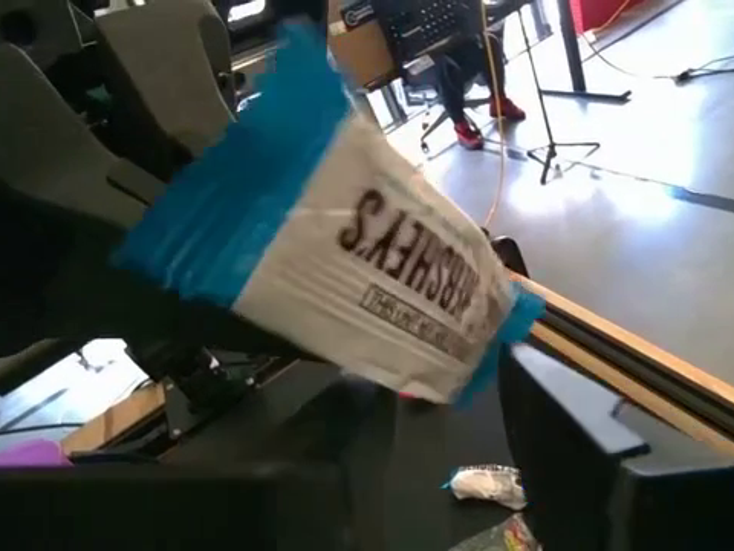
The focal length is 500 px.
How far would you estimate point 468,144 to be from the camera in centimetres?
317.0

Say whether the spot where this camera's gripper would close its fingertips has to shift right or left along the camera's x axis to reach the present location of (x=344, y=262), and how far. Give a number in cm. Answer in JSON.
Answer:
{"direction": "left", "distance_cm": 2.3}

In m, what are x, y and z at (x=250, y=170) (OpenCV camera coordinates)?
(-0.014, -0.013, 0.062)

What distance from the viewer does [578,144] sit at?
2647mm

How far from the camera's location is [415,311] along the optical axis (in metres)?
0.082

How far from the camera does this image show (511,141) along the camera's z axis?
3.007m

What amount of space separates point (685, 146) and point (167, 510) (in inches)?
107.56

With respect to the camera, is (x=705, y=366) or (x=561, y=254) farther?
(x=561, y=254)

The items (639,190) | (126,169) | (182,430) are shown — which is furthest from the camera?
(639,190)

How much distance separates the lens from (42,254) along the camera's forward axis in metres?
0.100

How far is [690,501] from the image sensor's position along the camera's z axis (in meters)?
0.044

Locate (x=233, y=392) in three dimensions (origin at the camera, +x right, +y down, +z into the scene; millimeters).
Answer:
(-171, 151, 654)

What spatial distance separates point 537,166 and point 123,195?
283.1 centimetres

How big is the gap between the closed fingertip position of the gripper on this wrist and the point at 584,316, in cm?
45.4

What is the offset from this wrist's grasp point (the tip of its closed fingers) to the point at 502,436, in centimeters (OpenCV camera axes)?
(10.7, 13.2, 34.4)

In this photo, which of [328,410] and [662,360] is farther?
[662,360]

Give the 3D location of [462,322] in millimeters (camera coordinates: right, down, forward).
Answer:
(18, 9, 91)

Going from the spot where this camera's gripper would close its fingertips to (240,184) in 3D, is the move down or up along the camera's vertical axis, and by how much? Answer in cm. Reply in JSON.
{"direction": "up", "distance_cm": 3.0}

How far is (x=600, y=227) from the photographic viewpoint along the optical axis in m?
2.023

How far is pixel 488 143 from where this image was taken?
315.2cm

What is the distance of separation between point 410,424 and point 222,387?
277 millimetres

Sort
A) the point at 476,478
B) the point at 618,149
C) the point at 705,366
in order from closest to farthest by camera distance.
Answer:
the point at 476,478 → the point at 705,366 → the point at 618,149

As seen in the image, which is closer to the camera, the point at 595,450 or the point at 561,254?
the point at 595,450

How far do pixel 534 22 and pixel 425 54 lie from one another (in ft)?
5.828

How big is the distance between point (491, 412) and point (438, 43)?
6.958ft

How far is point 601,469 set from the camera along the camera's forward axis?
59 mm

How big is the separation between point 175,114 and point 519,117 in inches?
136.07
